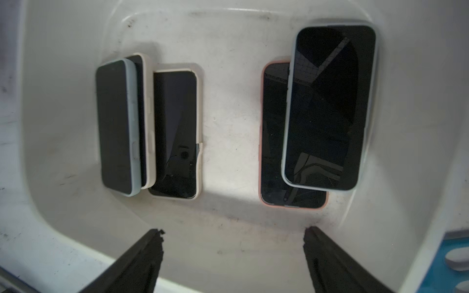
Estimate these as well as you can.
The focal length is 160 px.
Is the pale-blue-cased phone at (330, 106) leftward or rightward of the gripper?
right

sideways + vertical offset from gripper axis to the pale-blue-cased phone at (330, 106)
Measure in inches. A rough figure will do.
right 4 and up 2

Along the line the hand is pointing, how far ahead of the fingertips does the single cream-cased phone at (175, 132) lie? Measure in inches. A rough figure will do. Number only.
5

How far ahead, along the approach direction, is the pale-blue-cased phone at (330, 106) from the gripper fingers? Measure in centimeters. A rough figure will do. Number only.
10

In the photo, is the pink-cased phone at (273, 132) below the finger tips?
nope

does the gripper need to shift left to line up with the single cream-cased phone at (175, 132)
yep

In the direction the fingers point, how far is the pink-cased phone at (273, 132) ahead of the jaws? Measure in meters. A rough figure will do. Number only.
0.10

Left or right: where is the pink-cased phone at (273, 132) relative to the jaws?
right

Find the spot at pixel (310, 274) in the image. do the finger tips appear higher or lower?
higher

